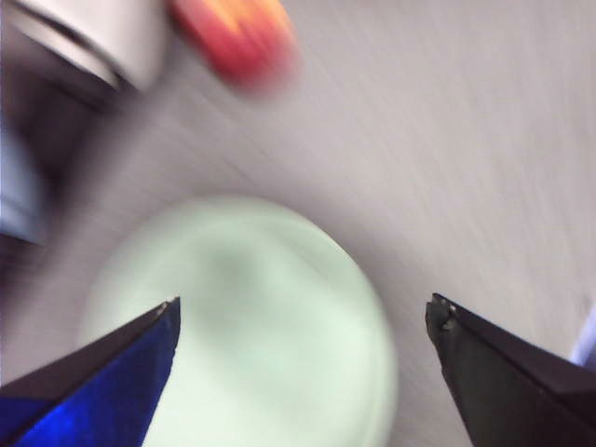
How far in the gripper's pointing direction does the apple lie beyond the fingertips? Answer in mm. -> 220
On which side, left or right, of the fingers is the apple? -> left
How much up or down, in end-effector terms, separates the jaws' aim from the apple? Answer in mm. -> up 91
